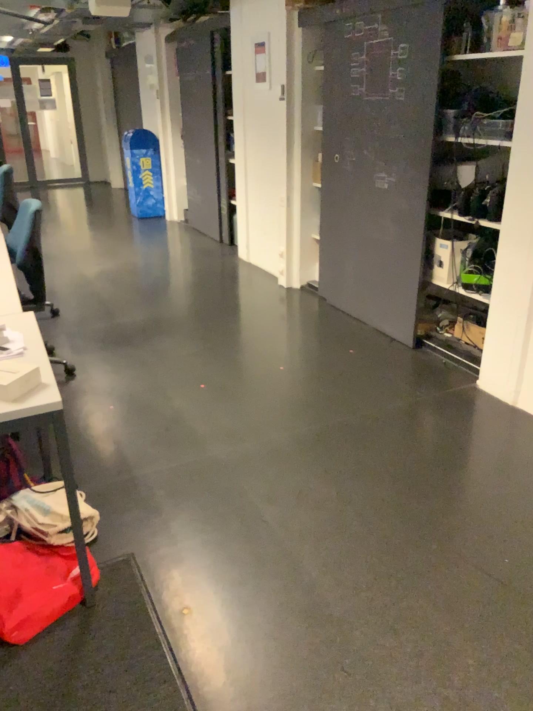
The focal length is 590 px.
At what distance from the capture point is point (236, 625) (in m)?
1.78

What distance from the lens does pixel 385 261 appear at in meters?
3.75

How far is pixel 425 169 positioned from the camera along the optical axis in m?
3.30

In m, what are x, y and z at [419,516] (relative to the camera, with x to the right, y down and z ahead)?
(0.58, 0.63, 2.22)

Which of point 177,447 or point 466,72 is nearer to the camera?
point 177,447

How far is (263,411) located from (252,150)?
109 inches

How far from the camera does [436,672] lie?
1.63 m

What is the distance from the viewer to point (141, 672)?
5.39 ft

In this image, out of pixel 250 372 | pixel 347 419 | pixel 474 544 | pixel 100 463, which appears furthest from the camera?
pixel 250 372

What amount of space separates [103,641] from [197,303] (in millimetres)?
3081

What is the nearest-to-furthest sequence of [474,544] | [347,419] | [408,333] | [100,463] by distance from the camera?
[474,544]
[100,463]
[347,419]
[408,333]

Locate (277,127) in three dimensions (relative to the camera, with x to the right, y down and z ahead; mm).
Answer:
(94, -1691, 4570)

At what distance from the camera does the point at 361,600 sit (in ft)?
6.10

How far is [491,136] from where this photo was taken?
9.96ft

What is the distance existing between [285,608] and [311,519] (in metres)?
0.44

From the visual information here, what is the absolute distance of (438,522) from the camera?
2189mm

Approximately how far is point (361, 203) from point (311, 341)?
968mm

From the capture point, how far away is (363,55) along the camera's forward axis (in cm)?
356

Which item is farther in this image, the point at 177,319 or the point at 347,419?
the point at 177,319

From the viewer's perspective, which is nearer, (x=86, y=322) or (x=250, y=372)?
(x=250, y=372)

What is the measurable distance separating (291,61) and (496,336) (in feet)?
8.52

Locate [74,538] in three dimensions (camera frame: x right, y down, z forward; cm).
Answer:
(-66, 66, 205)

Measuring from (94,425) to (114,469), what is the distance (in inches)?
16.6
